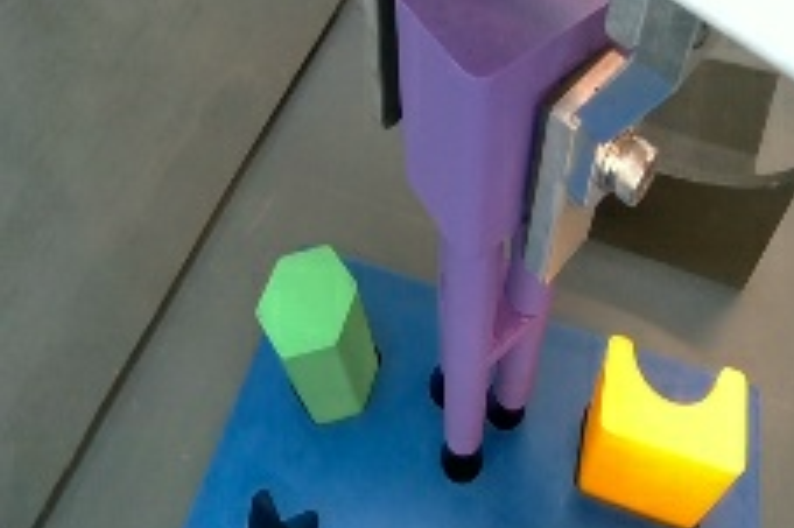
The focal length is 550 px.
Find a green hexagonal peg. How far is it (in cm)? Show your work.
Location: (313, 316)
Opposite edges: (280, 355), (361, 314)
Apparent size = √((361 - 280)² + (355 - 314)²) = 91 px
True size ≈ 3.4 cm
Distance from the camera = focal length · true size / apparent size = 550 · 3.4 / 91 = 20.5 cm
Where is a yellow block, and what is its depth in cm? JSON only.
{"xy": [648, 456], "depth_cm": 18.8}
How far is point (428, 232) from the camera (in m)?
0.353
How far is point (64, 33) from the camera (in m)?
0.318
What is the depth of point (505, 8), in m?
0.124
